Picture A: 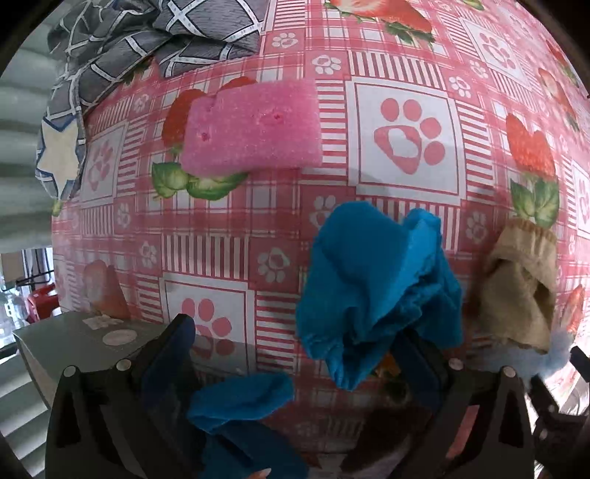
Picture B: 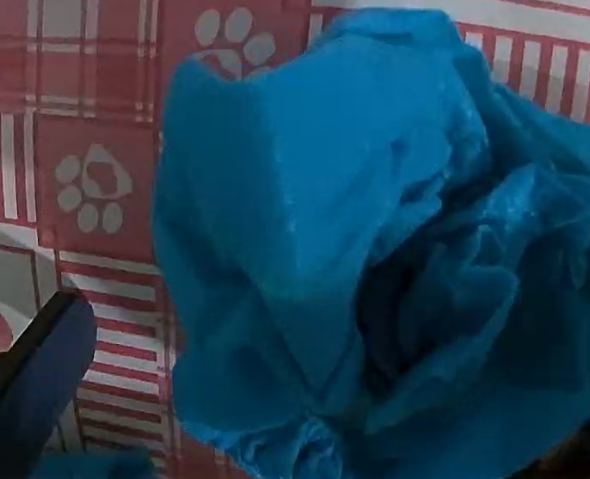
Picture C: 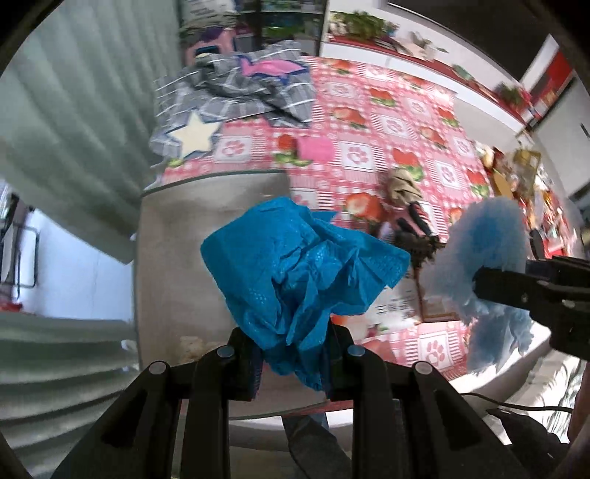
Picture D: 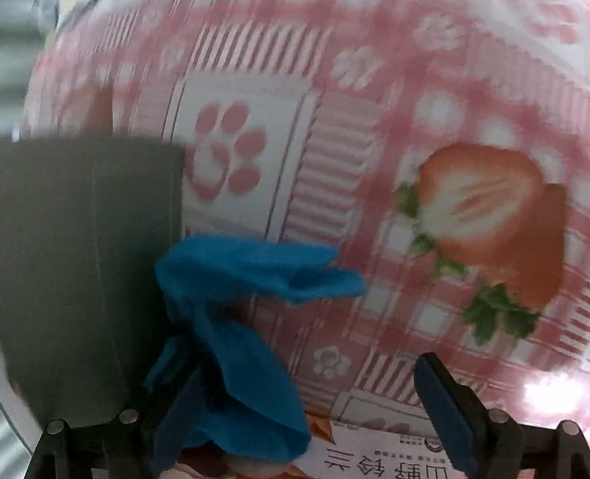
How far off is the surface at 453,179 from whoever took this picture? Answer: 9.7 centimetres or so.
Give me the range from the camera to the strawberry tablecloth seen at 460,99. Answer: It's roughly 9.0 centimetres from the lens.
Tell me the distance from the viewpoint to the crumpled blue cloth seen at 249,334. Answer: 12.2 centimetres.
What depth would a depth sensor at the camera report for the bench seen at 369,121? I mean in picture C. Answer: Close to 45.4 centimetres.
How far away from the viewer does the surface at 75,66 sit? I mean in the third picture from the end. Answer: Roughly 9.7 centimetres.
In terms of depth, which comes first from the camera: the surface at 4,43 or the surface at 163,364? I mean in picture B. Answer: The surface at 4,43, it seems.
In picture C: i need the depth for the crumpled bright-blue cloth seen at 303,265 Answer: I'd estimate 8.8 centimetres.
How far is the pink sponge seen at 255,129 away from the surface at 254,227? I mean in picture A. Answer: approx 5.3 centimetres
